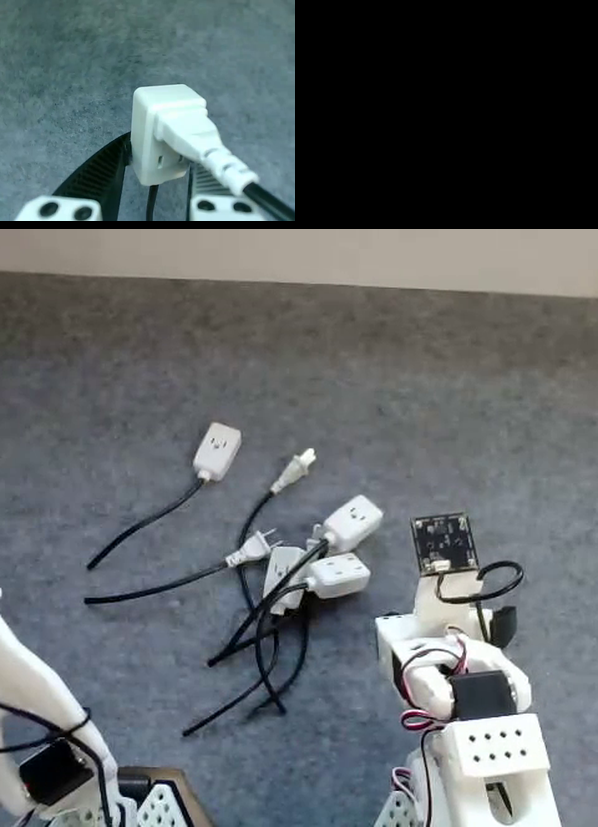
* **depth to the point at (4, 201):** 22 centimeters
* **depth to the white socket block seen at (154, 115):** 10 centimeters
* **range to the point at (108, 115):** 18 centimeters
* **the point at (91, 106) vs the point at (266, 162) nearer:** The point at (266, 162)
